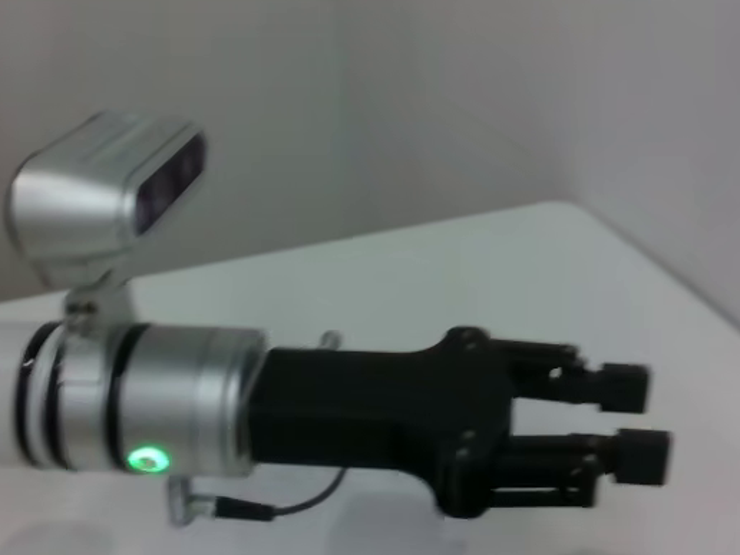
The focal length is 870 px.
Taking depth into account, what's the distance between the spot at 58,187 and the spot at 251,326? About 34.6 cm apart.
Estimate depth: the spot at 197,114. 142.5 cm from the camera.
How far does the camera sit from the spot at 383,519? The camera is 45.7 cm from the spot at 383,519.
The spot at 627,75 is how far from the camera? It's about 63.9 cm away.
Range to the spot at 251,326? It's roughly 63.4 cm from the lens.
